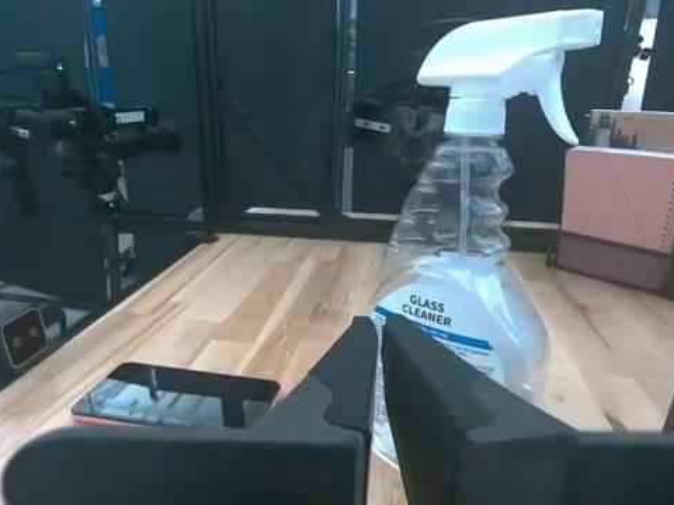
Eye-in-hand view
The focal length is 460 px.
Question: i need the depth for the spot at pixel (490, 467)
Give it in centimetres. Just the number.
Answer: 5.1

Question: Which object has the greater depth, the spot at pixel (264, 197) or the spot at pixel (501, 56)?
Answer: spot at pixel (264, 197)

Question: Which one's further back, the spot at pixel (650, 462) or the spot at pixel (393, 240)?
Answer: spot at pixel (393, 240)

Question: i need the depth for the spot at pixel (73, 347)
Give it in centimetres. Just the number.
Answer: 44.2

